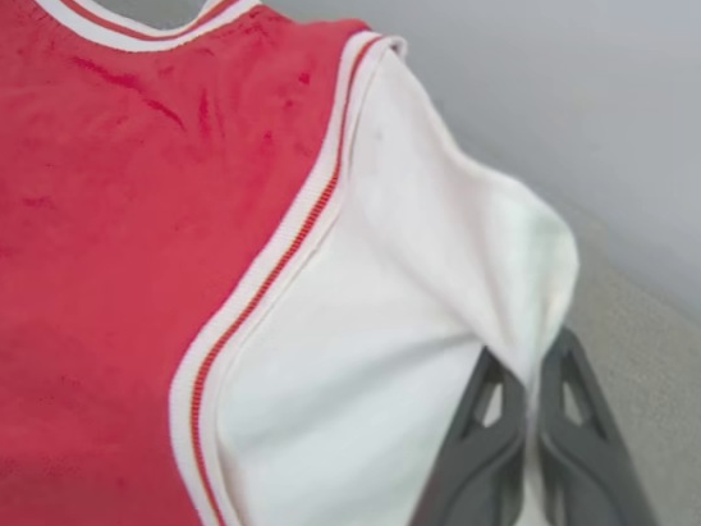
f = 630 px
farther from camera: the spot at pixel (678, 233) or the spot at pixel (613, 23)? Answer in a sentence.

As for the spot at pixel (678, 233) and the spot at pixel (613, 23), the farther away is the spot at pixel (678, 233).

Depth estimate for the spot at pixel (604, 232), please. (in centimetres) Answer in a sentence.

The estimated depth of the spot at pixel (604, 232) from the camera is 56.0 cm.

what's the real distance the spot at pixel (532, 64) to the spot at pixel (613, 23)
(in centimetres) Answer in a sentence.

The 3D distance between the spot at pixel (532, 64) and the spot at pixel (613, 23) comes to 7.6 cm.

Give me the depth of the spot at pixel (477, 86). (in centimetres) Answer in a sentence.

The distance from the camera to the spot at pixel (477, 86) is 53.6 cm.

